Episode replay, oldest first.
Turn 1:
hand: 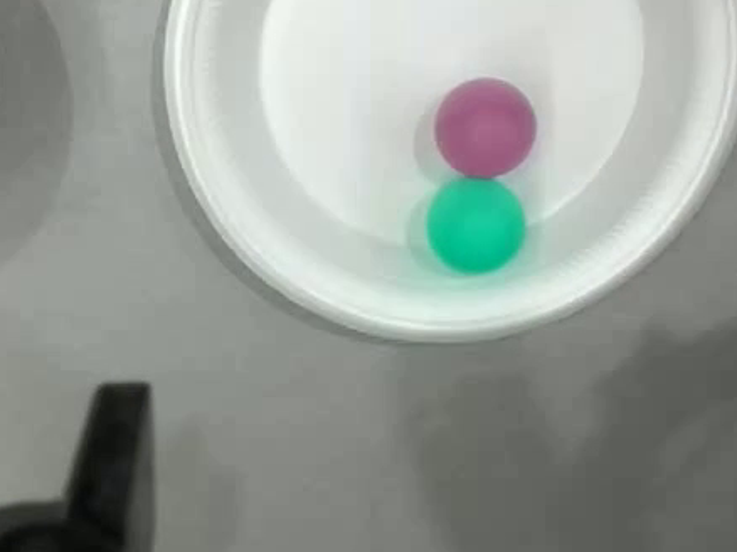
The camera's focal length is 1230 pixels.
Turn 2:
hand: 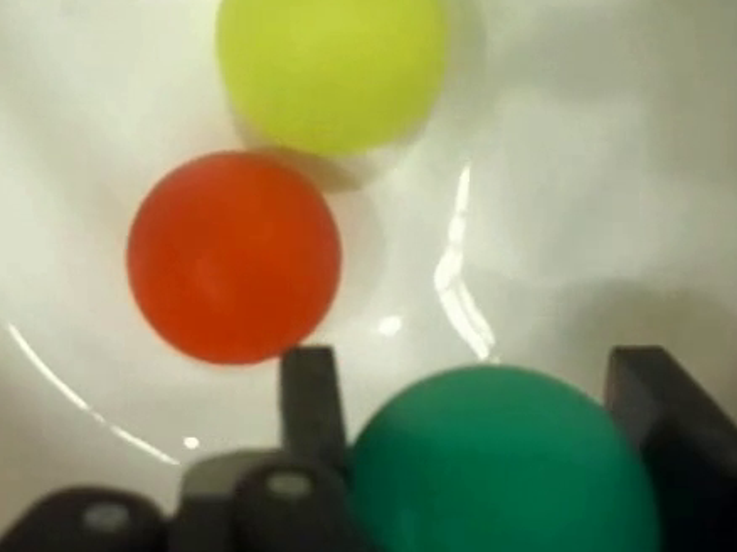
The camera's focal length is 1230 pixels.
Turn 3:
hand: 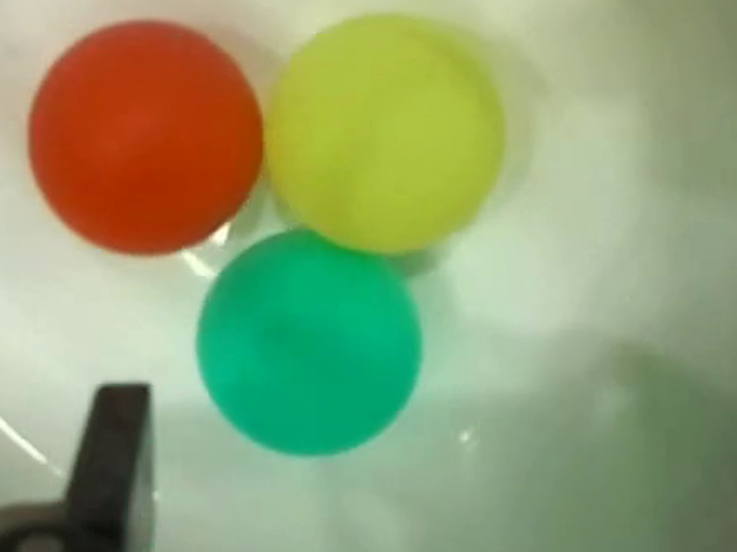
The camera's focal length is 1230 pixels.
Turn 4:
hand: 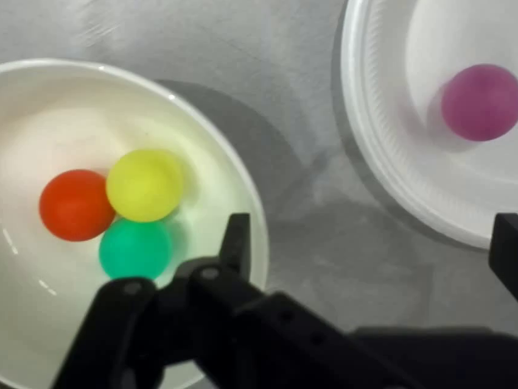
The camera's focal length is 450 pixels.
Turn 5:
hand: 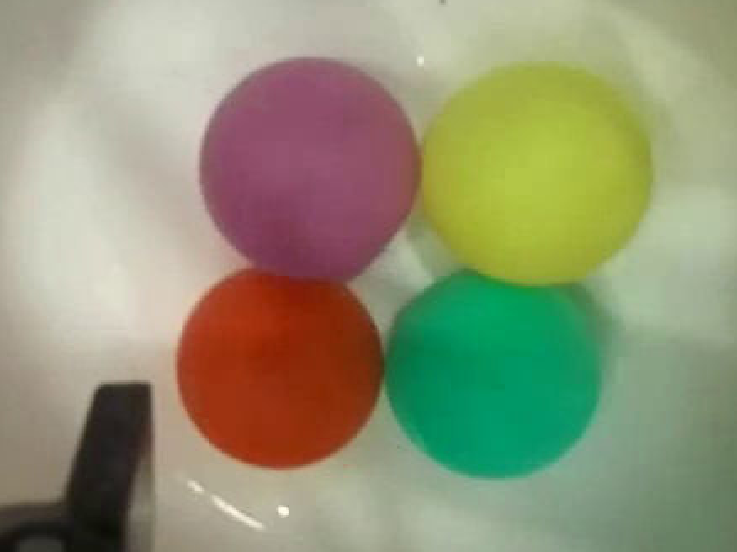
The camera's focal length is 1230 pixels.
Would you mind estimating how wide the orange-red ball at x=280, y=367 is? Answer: About 40 millimeters.
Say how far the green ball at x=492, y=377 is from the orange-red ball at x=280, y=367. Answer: About 39 millimeters.
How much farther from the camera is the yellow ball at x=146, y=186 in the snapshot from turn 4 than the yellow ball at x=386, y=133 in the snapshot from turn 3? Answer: 37 millimeters.
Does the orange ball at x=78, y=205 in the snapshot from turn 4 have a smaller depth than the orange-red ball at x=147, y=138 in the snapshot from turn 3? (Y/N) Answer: N.
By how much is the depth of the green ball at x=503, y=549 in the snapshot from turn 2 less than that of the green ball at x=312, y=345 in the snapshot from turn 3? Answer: 66 millimeters.
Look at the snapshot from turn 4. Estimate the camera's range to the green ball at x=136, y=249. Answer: About 246 millimeters.
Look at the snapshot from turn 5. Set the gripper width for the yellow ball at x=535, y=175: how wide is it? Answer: About 40 millimeters.
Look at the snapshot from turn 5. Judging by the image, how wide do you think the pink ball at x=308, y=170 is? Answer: About 39 millimeters.
